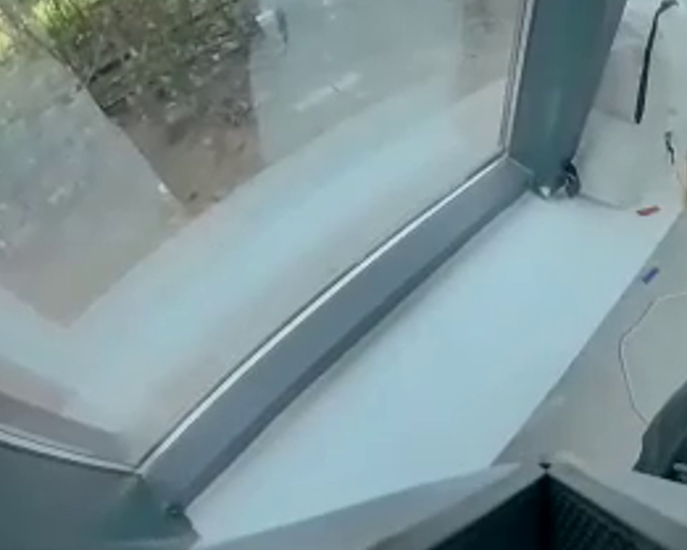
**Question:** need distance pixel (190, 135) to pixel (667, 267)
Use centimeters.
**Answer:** About 127.9 centimetres apart.

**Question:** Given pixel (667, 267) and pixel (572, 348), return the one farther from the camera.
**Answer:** Pixel (667, 267) is deeper.

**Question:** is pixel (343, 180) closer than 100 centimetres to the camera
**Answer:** yes

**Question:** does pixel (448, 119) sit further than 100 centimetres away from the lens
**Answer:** no

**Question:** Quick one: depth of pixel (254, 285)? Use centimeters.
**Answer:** Pixel (254, 285) sits about 64.4 centimetres away.

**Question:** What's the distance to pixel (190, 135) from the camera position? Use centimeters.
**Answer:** Depth: 44.1 centimetres.

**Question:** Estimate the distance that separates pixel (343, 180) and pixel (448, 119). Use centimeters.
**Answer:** Roughly 21.0 centimetres.

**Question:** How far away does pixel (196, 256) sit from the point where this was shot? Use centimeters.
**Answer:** It's about 56.0 centimetres away.

